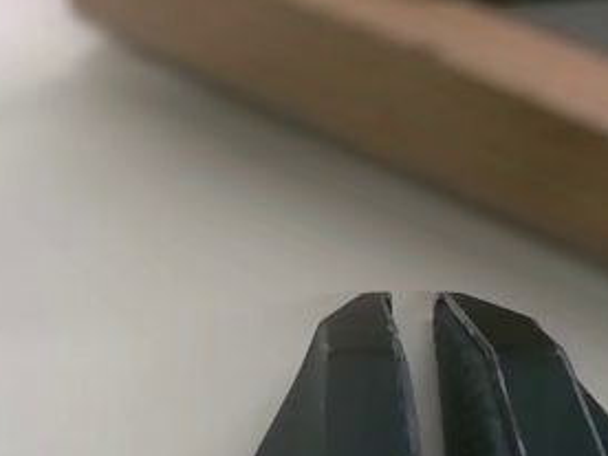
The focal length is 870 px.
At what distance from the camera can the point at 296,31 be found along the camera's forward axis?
10.0cm

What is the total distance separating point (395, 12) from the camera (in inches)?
3.72

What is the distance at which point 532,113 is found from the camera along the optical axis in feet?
0.297

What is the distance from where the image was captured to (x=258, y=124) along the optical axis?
0.120m

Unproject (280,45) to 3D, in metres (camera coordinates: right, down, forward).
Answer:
(-0.003, -0.022, 0.104)

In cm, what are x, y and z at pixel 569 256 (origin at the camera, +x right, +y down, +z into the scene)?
(3.4, 0.4, 11.0)

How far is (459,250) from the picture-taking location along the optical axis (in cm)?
11.0

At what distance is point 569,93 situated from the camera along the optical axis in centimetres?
8.9

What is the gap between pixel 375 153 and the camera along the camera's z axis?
4.24 inches

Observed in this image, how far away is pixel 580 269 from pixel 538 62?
0.101ft

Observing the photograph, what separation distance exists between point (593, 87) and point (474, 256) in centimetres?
2.8

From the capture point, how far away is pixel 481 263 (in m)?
0.109

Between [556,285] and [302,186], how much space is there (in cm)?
3.5

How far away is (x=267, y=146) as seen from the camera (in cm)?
11.8

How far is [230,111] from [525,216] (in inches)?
1.71

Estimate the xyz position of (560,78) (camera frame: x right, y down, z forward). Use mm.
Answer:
(27, -15, 90)
